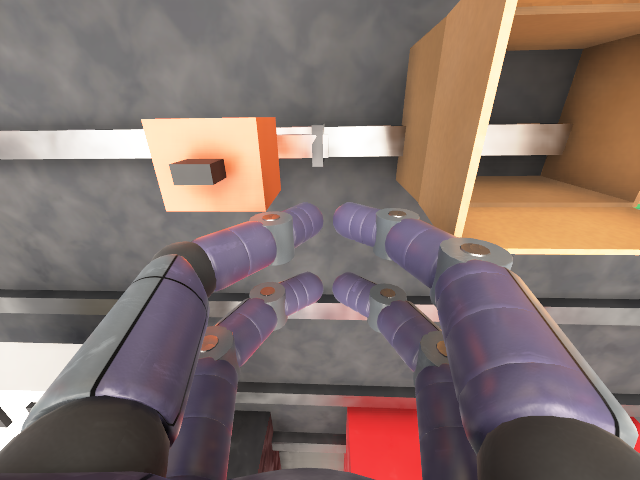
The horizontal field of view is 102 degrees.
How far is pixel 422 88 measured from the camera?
0.223 m

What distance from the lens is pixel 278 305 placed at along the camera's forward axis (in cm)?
13.7

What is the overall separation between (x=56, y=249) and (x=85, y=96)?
228mm

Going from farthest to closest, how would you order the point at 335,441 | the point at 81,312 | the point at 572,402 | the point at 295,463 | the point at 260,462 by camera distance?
1. the point at 295,463
2. the point at 335,441
3. the point at 260,462
4. the point at 81,312
5. the point at 572,402

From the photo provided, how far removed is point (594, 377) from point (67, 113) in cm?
45.3

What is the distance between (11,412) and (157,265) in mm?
315

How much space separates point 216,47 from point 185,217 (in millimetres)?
199

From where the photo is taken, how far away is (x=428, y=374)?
97 millimetres

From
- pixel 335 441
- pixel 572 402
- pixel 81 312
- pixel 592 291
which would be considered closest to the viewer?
pixel 572 402

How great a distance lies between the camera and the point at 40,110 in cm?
29.9

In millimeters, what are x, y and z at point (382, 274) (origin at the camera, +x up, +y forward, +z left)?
(-49, 372, -89)

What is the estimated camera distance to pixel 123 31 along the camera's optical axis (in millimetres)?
264

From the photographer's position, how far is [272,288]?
0.143m

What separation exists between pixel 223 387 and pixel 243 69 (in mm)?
296

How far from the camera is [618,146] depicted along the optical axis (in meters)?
0.222

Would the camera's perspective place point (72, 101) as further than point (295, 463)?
No

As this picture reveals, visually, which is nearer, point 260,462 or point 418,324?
point 418,324

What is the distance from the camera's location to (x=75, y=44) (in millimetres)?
271

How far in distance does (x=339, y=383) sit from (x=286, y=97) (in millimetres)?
460

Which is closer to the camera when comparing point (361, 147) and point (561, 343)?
point (561, 343)

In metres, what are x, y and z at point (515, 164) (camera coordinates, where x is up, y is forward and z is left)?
(0.087, 0.302, -0.225)

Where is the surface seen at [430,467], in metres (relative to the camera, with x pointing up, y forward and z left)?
(-0.064, 0.073, -0.031)

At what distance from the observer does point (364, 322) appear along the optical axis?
16.18 inches
